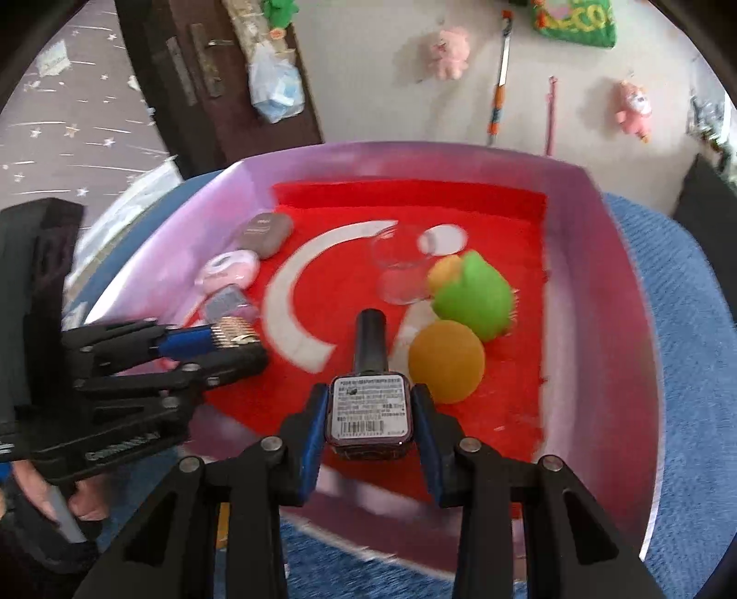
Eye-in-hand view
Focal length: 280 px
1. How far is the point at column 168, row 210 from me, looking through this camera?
41.0 centimeters
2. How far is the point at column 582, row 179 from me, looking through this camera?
13.1 centimeters
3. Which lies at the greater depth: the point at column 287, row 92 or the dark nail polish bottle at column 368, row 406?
the point at column 287, row 92
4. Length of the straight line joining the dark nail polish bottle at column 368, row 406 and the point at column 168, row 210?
54.7 centimeters
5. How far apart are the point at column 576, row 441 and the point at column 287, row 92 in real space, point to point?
98.5 centimeters
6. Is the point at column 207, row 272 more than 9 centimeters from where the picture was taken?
yes
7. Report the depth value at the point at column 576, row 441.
9.7 centimeters
